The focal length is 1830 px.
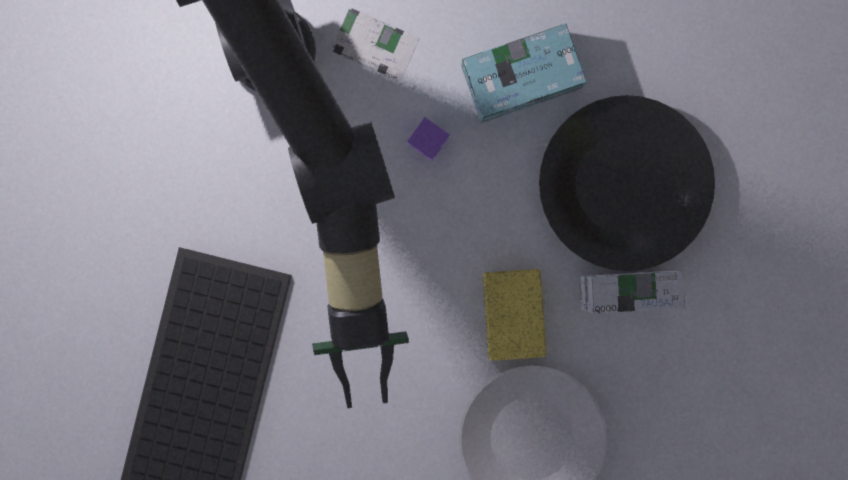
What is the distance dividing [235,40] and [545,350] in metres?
0.597

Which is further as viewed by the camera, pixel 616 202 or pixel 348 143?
pixel 616 202

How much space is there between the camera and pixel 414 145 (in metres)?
2.029

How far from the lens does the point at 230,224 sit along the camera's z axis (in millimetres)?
2063

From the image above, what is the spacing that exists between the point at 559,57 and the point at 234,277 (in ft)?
1.427

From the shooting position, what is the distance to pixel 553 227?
2036 mm

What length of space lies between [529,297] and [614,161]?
0.183m

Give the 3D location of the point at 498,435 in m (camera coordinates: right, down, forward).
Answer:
(0.083, 0.219, 2.054)

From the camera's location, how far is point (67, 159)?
6.777ft

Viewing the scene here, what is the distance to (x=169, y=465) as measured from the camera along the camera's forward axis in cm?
204.3

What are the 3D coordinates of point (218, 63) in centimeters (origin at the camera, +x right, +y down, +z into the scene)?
(-23.2, -19.9, 206.6)

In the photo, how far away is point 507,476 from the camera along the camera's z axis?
205.1cm

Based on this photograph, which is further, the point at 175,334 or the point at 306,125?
the point at 175,334

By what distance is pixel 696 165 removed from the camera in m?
2.044

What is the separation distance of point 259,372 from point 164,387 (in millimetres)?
107

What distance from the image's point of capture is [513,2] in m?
2.065

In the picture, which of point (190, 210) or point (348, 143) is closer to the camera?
point (348, 143)

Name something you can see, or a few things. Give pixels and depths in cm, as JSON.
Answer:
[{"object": "plate", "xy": [627, 183], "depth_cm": 205.7}]
